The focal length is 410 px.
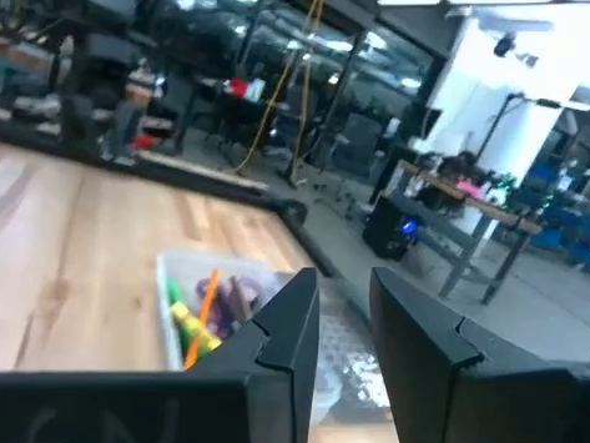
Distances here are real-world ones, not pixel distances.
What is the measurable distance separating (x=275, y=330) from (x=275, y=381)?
0.021 meters

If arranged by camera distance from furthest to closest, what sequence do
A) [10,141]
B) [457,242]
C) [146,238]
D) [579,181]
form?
[579,181]
[457,242]
[10,141]
[146,238]

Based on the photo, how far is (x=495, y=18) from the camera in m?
4.614

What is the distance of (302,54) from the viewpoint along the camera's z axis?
174.12 inches

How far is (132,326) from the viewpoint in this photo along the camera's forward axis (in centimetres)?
36.8

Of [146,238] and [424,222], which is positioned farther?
[424,222]

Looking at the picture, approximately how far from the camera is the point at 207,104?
14.392 ft

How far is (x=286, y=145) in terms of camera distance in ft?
14.994

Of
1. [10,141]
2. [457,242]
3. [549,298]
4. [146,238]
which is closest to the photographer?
[146,238]

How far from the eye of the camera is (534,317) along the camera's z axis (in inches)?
135.62

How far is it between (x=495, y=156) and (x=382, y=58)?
5.931 feet

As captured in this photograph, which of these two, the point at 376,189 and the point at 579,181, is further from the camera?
the point at 579,181

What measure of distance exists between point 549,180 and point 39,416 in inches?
227.07

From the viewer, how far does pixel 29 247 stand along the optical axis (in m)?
0.418

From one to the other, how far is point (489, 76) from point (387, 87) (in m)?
1.230

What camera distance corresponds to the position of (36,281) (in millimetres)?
375

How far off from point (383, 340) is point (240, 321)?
1.017 feet

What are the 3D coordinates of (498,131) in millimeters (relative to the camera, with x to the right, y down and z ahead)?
(2452, -1082, 4767)

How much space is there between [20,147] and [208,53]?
3.946 m

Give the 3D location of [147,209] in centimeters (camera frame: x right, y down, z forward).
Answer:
(-21.8, -1.9, 61.4)

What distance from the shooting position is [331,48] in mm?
4489

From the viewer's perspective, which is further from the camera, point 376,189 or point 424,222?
point 376,189

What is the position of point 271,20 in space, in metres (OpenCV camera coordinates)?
(-0.246, -2.116, 4.281)
